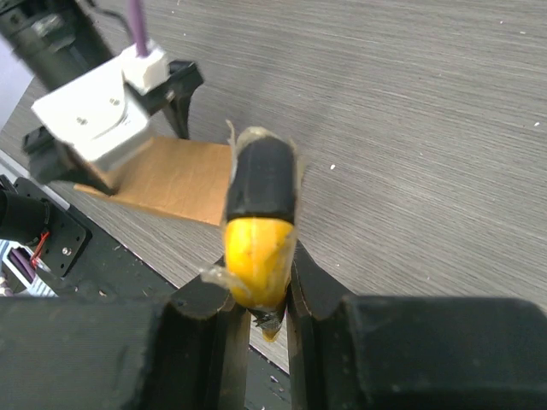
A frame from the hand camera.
> Camera distance of the spot at pixel (457, 241)? (Unit: m)
About 0.275 m.
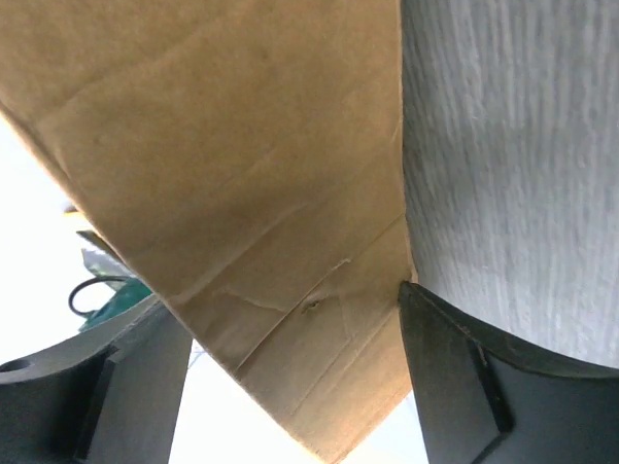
> Camera distance of the spot at pixel (432, 9)? (Unit: m)
About 0.100 m.
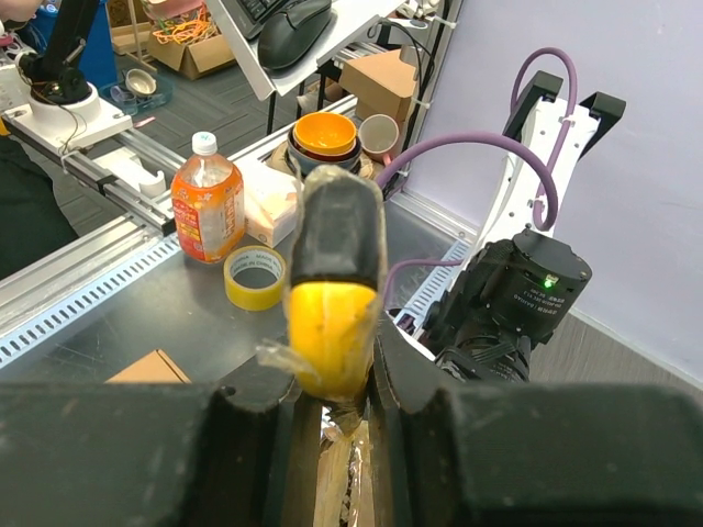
> Camera distance of the spot at pixel (600, 315)? (Unit: m)
About 0.784 m.
